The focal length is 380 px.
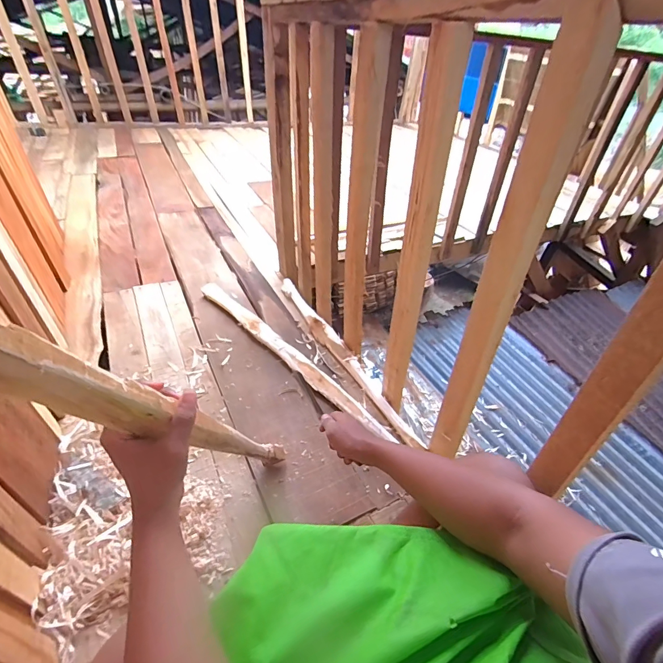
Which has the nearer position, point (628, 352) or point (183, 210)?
point (628, 352)

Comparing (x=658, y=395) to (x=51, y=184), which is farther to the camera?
(x=51, y=184)

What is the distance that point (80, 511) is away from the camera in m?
0.672

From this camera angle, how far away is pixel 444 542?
446 mm

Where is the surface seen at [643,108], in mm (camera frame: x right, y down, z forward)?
(1683, -1188, 2068)

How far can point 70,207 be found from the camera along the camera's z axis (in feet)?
6.114

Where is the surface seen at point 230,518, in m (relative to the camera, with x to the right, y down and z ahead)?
(-0.191, 0.361, 0.706)

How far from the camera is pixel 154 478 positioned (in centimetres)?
37.8

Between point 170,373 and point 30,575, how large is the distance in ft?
1.745

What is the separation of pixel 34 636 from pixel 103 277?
1149 millimetres

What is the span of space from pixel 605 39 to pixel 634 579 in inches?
19.45

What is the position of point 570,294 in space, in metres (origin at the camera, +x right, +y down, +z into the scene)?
(1.399, -0.207, 2.162)

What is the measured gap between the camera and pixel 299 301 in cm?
128.5

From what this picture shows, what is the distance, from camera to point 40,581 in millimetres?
575

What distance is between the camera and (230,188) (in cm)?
226.0

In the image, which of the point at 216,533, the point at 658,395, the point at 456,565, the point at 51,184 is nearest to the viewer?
the point at 456,565

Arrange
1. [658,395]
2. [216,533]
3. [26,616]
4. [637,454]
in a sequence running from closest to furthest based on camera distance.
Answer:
1. [26,616]
2. [216,533]
3. [637,454]
4. [658,395]

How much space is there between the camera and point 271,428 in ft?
2.890

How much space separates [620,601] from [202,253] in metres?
1.622

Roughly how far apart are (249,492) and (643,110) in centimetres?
270.8

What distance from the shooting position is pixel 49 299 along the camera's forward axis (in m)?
1.110

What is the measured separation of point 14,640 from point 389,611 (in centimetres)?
48.4

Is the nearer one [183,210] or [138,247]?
[138,247]
